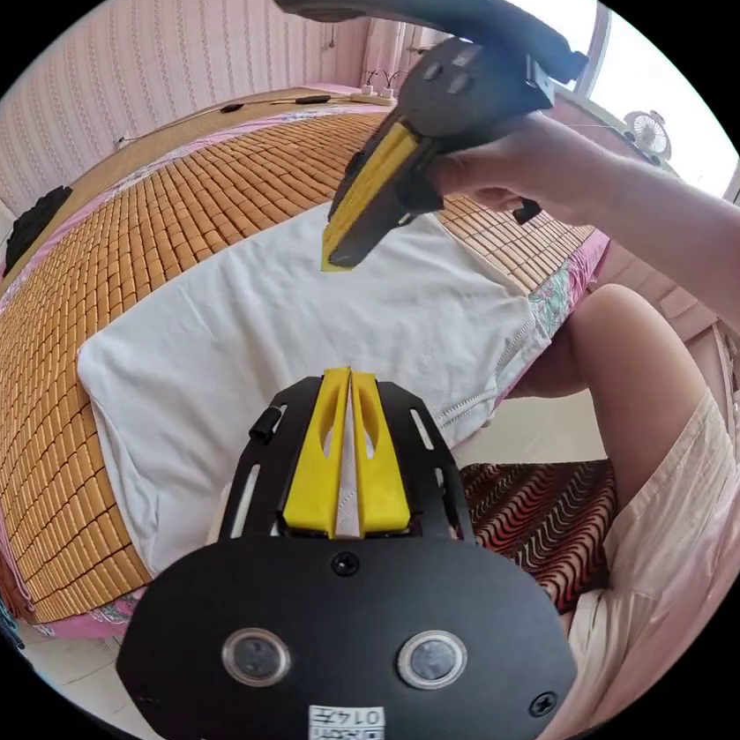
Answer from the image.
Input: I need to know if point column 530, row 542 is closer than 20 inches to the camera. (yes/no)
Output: yes
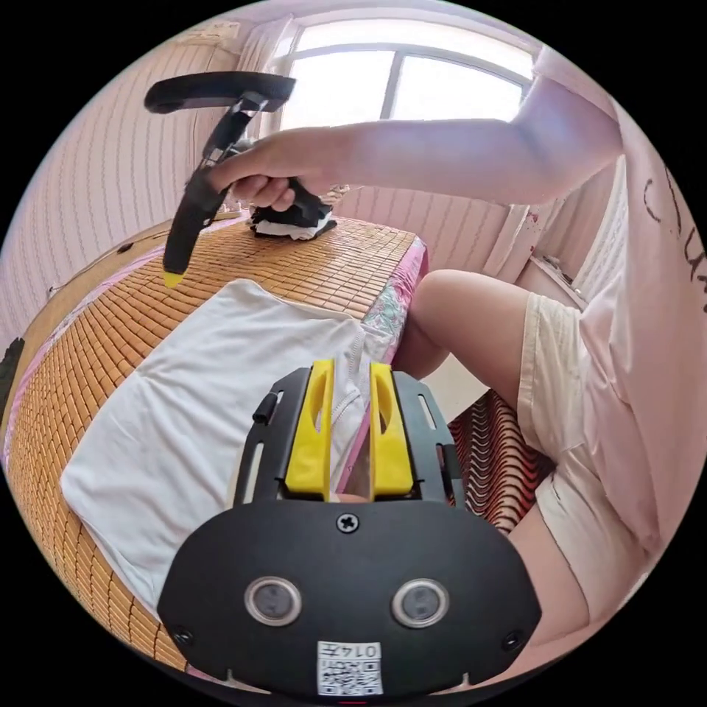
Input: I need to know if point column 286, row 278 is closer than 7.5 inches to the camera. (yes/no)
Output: no
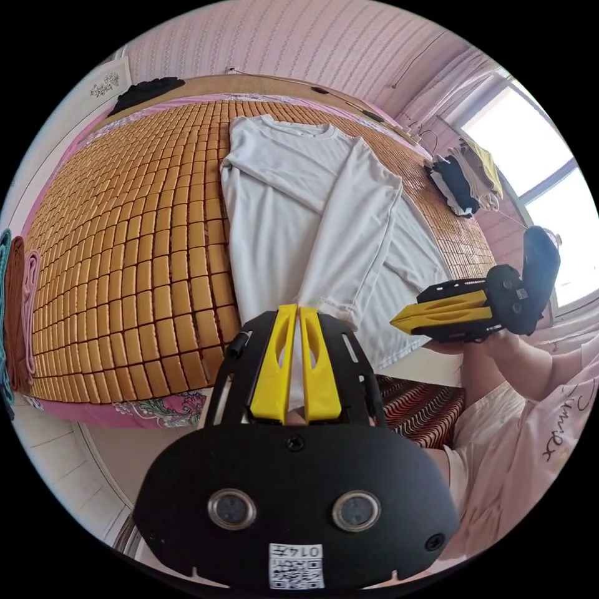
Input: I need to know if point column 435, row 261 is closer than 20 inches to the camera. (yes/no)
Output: yes
